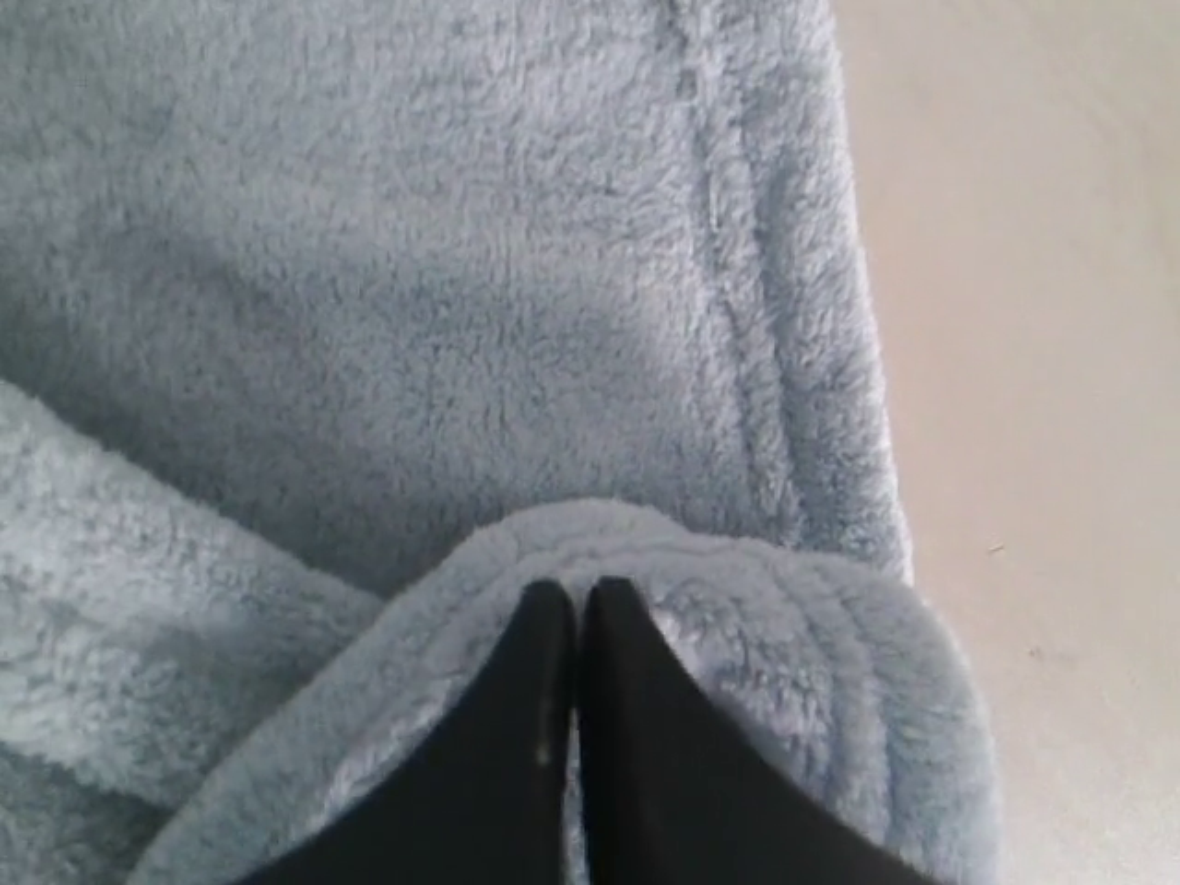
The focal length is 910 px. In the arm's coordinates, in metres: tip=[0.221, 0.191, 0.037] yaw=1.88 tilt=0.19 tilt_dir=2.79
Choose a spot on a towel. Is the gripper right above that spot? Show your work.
Towel: at (378, 284)
Where the gripper would land: (555, 541)
Error right in the picture ≈ -0.029 m
Error up in the picture ≈ 0.044 m
Picture right, in the arm's axes = (cos(yaw), sin(yaw)) = (cos(1.88), sin(1.88)) = (-0.304, 0.953)
Picture up, in the arm's axes = (-sin(yaw), cos(yaw)) = (-0.953, -0.304)
Move = error right × picture right + error up × picture up = -0.029 × (-0.304, 0.953) + 0.044 × (-0.953, -0.304) = (-0.033, -0.041) m
Goal = tip + move = (0.221, 0.191) + (-0.033, -0.041) = (0.188, 0.150) m
Length of the move = √((-0.033)² + (-0.041)²) = 0.053 m
Lined up (within 0.02 m)? 0.053 ≥ 0.02, so no
